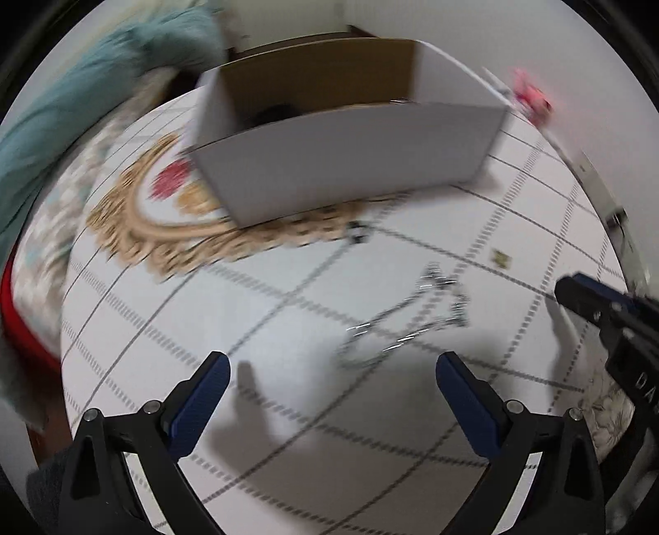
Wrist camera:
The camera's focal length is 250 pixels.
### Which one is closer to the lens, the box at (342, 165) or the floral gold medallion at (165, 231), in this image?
The box.

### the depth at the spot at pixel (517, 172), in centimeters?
16.1 cm.

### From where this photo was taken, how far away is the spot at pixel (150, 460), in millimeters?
39 mm.

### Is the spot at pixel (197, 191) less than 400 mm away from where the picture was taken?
Yes.

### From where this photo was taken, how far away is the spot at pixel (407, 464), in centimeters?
10.1 cm.

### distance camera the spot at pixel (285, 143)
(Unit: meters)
0.100 m.

